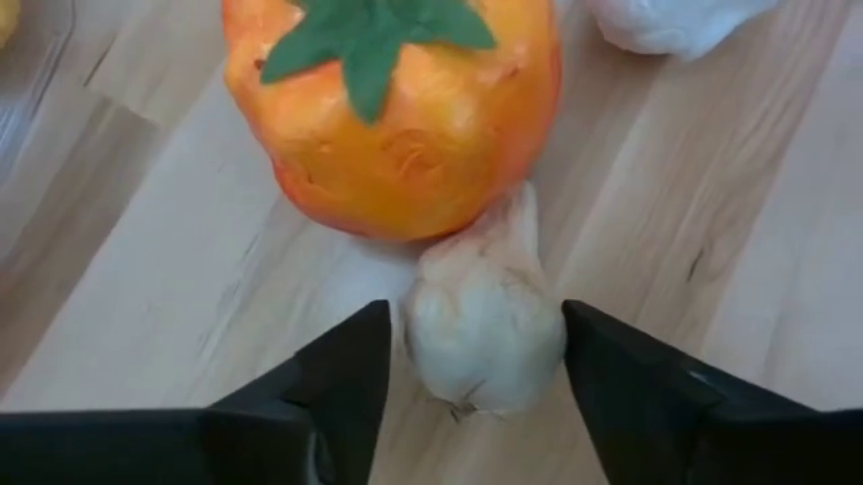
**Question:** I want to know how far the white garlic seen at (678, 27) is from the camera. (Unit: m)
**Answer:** 0.115 metres.

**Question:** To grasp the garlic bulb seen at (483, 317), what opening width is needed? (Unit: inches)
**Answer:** 1.4 inches.

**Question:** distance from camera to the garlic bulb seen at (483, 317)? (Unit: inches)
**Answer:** 3.8 inches.

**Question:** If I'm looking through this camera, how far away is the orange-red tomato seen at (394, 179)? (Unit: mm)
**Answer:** 86 millimetres.

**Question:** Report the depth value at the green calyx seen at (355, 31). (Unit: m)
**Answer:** 0.079 metres.

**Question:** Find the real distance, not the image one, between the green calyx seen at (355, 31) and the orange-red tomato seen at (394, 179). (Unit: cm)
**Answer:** 2.8 centimetres.

